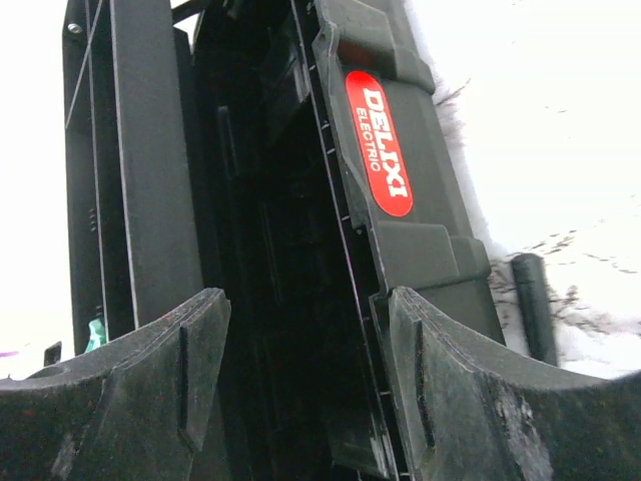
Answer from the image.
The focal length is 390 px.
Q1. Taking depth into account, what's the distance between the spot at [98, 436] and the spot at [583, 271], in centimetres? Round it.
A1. 23cm

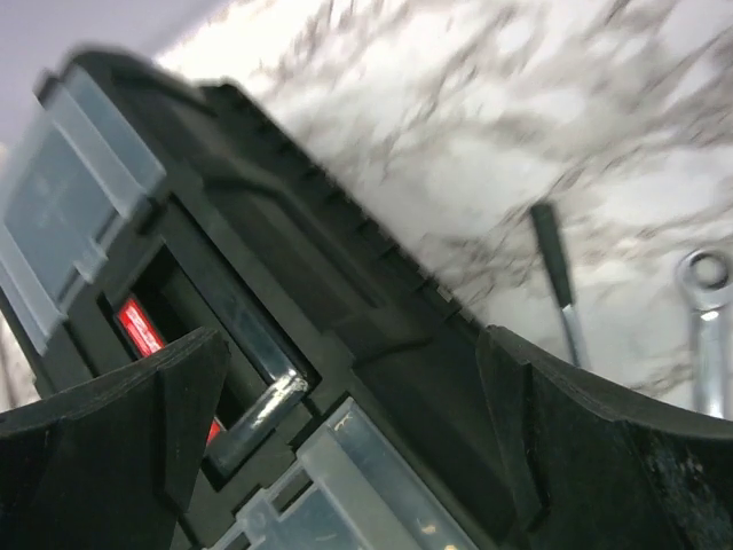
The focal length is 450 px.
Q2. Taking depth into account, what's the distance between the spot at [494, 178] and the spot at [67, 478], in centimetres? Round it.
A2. 35cm

